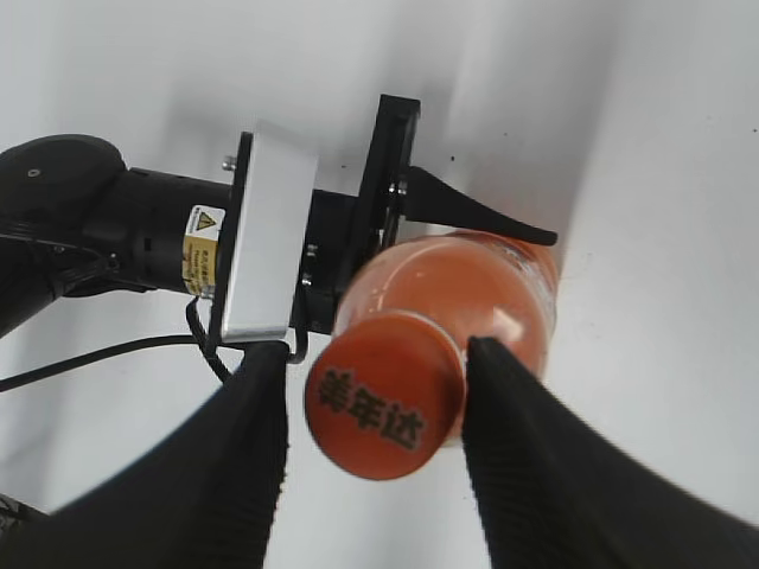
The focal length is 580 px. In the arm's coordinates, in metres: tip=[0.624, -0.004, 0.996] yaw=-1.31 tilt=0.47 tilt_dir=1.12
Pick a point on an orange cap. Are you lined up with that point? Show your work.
Orange cap: pixel (386, 384)
Spot straight below the gripper: (376, 386)
Error right in the image ≈ 0.006 m
Error up in the image ≈ 0.005 m
Image right, in the arm's axes = (cos(yaw), sin(yaw)) = (cos(-1.31), sin(-1.31)) = (0.258, -0.966)
Image up, in the arm's axes = (-sin(yaw), cos(yaw)) = (0.966, 0.258)
Move = error right × image right + error up × image up = 0.006 × (0.258, -0.966) + 0.005 × (0.966, 0.258) = (0.006, -0.005) m
Target = tip + move = (0.624, -0.004) + (0.006, -0.005) = (0.630, -0.009) m
Length of the move = √(0.006² + (-0.005)²) = 0.008 m
Lined up (within 0.02 m)? 0.008 < 0.02, so yes
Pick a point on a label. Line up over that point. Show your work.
Label: pixel (204, 224)
Spot straight below the gripper: (376, 386)
Error right in the image ≈ -0.150 m
Error up in the image ≈ 0.023 m
Image right, in the arm's axes = (cos(yaw), sin(yaw)) = (cos(-1.31), sin(-1.31)) = (0.258, -0.966)
Image up, in the arm's axes = (-sin(yaw), cos(yaw)) = (0.966, 0.258)
Move = error right × image right + error up × image up = -0.150 × (0.258, -0.966) + 0.023 × (0.966, 0.258) = (-0.016, 0.151) m
Target = tip + move = (0.624, -0.004) + (-0.016, 0.151) = (0.608, 0.147) m
Length of the move = √((-0.016)² + 0.151²) = 0.152 m
Already lined up (within 0.02 m)? 0.152 ≥ 0.02, so no
